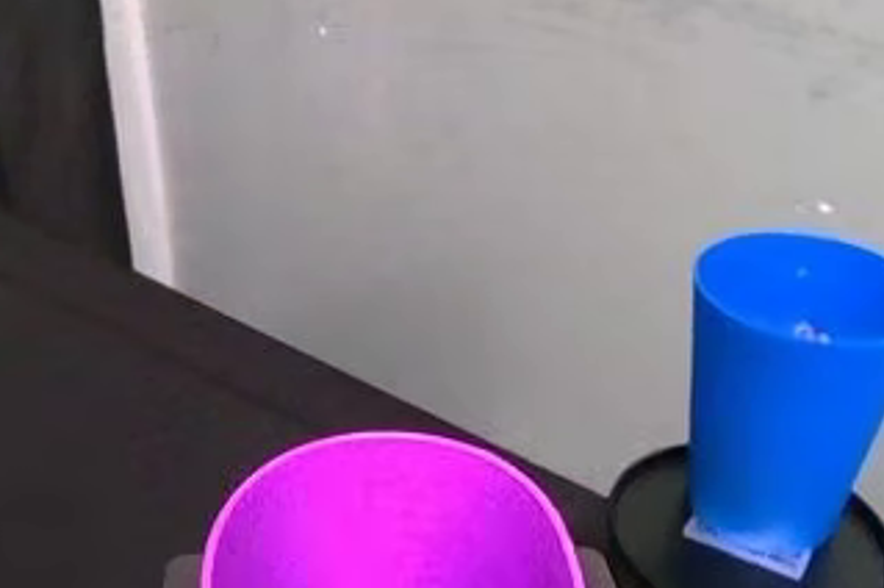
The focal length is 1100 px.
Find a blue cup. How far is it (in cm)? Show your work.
Location: (771, 436)
Opposite edges: (806, 551), (814, 238)
Apparent size = √((814 − 806)² + (551 − 238)²) = 313 px
Actual size ≈ 9.4 cm
Depth = focal length × actual size ÷ apparent size = 1100 × 9.4 ÷ 313 = 33.0 cm
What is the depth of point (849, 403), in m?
0.288
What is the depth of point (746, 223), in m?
0.681
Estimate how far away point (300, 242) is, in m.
1.002
